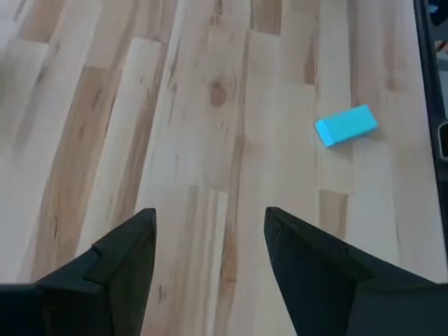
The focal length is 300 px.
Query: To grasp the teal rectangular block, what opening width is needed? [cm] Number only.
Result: 3
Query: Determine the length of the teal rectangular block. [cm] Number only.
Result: 6
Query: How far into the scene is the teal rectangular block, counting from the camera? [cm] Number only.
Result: 33
